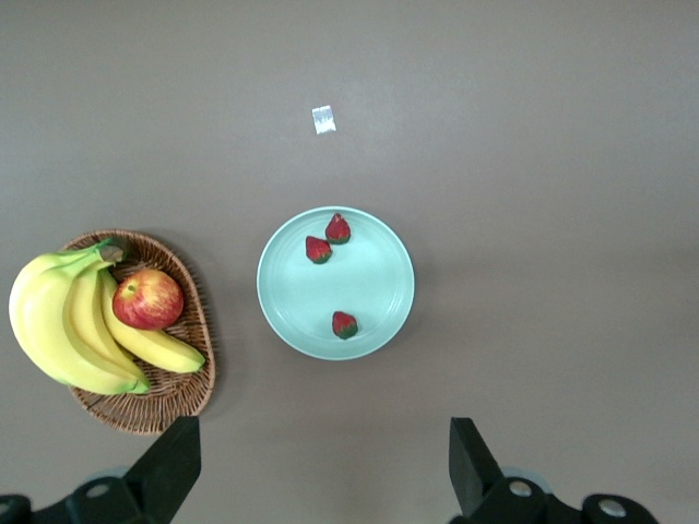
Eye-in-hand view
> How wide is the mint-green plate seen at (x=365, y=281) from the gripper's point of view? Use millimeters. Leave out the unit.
198
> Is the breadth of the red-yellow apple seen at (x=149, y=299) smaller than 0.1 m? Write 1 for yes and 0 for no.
1
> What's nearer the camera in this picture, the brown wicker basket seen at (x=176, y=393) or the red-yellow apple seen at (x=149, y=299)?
red-yellow apple
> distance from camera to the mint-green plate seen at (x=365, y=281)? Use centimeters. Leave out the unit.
55.0
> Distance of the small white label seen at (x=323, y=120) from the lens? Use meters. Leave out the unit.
0.517
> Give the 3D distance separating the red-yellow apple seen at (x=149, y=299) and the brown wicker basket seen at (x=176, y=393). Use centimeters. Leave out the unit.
16.3
